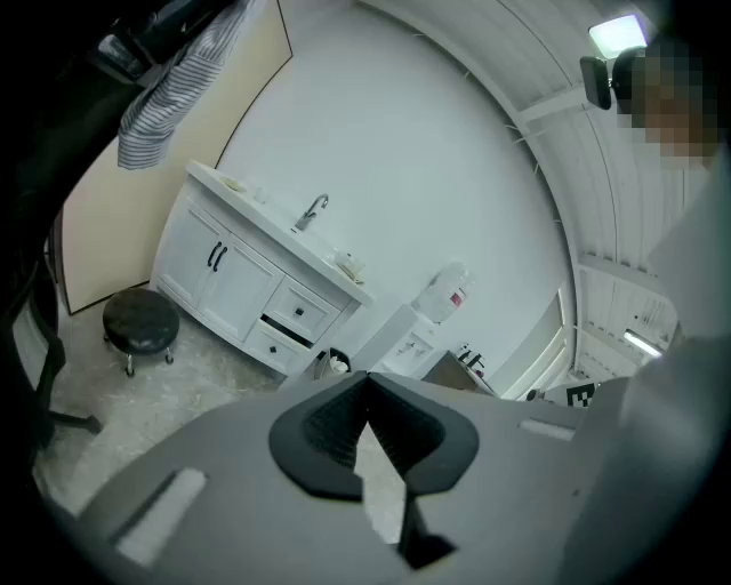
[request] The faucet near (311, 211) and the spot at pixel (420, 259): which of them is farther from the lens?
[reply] spot at pixel (420, 259)
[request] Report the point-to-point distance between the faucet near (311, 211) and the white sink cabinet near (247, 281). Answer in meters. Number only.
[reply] 0.550
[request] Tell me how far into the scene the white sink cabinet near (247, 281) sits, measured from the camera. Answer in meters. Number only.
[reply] 0.650
